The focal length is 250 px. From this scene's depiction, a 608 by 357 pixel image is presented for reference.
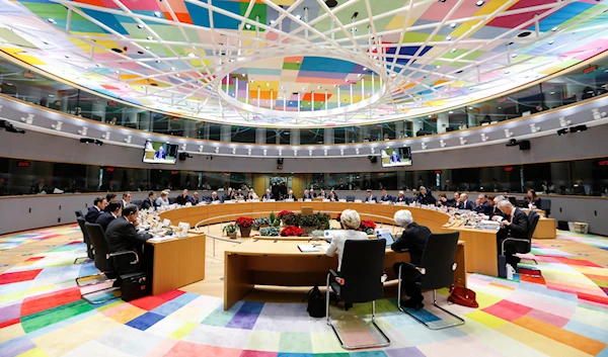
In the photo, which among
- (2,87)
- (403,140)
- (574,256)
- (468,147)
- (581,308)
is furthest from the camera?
(403,140)

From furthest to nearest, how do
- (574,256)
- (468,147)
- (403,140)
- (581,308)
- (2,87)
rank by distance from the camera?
(403,140) → (468,147) → (2,87) → (574,256) → (581,308)

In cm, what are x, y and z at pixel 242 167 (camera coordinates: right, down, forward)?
(-376, -68, 1509)

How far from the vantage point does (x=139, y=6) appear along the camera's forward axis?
5.50m

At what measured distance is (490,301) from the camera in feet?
11.0

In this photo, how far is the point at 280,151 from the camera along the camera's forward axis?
50.5 feet

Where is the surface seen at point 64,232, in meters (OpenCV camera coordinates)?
(-7.59, 1.70, 7.79)

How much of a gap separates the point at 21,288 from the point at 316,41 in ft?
26.0

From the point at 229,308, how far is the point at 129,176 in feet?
37.1

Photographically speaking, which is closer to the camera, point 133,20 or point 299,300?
point 299,300

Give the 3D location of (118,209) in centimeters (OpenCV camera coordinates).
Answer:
(-322, 54, 426)

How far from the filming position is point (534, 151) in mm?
9094

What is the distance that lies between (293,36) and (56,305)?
18.5 feet

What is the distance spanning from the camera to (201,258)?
13.8ft

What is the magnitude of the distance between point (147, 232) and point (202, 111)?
35.5ft

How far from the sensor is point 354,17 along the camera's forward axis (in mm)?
5961

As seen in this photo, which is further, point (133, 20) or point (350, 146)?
point (350, 146)

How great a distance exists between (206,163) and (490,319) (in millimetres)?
14032

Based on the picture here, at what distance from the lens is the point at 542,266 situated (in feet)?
15.6

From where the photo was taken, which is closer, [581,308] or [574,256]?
[581,308]

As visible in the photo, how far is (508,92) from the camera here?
31.8ft

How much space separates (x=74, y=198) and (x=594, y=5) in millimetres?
15993

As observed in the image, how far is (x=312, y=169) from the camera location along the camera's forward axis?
611 inches
